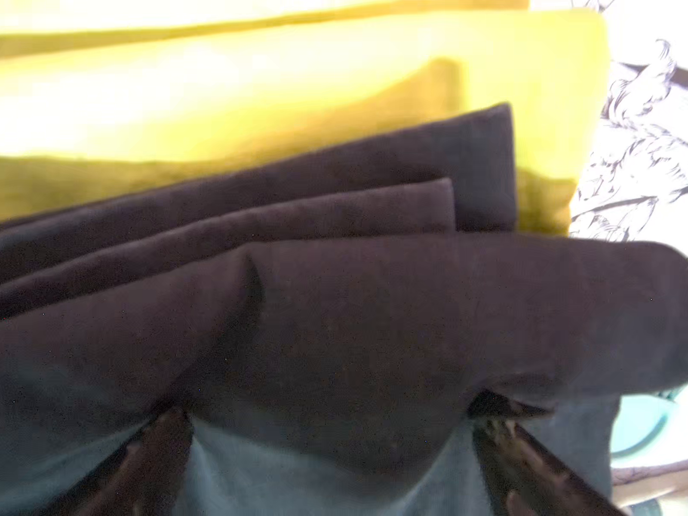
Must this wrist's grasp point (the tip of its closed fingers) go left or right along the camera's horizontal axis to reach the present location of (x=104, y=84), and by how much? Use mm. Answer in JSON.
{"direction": "left", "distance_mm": 75}

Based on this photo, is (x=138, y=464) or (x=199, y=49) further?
(x=199, y=49)

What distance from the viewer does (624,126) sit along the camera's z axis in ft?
0.661

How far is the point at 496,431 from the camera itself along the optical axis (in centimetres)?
8.5

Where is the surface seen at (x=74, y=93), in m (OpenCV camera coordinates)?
(-0.089, -0.051, 0.089)

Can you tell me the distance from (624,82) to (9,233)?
0.333 m

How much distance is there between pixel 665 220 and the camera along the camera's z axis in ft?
0.696

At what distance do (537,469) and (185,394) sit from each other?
0.093 meters

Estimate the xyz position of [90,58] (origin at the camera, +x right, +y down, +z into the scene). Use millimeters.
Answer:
(-83, -60, 88)

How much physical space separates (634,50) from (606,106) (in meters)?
0.037

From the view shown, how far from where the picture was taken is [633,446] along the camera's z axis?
0.745ft

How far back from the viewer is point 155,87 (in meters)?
0.094

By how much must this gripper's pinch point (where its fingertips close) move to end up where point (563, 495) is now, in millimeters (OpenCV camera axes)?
(50, -4, -33)

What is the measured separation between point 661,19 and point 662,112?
54mm

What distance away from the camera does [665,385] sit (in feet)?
0.309

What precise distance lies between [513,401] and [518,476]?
0.016 metres

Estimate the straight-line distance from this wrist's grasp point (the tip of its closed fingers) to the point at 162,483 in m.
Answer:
0.050

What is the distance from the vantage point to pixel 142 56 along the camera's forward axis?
9.1 centimetres

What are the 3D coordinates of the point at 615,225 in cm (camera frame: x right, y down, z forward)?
(18.5, -2.1, 20.8)

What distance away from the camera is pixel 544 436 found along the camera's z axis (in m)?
0.105

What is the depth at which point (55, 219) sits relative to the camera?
95 millimetres

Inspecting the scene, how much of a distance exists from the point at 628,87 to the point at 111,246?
0.302m
